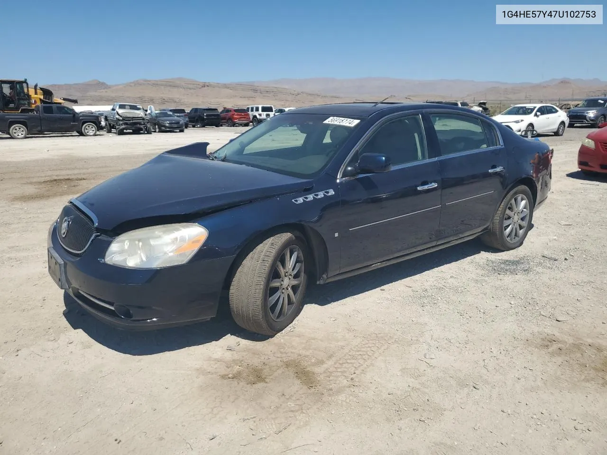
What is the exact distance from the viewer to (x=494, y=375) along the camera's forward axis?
327 centimetres

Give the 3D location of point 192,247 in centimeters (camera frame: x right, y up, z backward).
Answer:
(-71, -13, -321)

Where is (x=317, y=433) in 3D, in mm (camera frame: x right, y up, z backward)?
(78, -1111, -2691)

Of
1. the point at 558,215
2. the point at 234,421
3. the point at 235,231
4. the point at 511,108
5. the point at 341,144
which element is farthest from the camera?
the point at 511,108

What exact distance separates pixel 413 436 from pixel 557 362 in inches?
54.4

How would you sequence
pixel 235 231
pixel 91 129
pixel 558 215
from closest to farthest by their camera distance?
pixel 235 231 < pixel 558 215 < pixel 91 129

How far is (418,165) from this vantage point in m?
4.56

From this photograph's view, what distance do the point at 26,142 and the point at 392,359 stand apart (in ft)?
72.4

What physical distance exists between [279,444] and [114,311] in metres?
1.39

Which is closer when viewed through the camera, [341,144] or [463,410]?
[463,410]

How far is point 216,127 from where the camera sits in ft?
130

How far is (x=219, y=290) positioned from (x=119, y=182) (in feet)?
4.26

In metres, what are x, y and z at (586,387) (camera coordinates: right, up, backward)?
(1.79, -1.01, -3.16)

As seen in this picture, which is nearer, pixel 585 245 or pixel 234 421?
pixel 234 421

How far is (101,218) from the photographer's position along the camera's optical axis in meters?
3.31

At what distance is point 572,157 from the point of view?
47.5 ft

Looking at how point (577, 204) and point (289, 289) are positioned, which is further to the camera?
point (577, 204)

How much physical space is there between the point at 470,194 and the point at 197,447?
11.9ft

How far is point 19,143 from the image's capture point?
20.6 m

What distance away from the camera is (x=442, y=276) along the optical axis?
5000 mm

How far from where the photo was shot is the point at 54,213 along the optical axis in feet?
24.2

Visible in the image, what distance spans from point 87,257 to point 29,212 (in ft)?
16.2

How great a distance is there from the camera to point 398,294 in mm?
4516
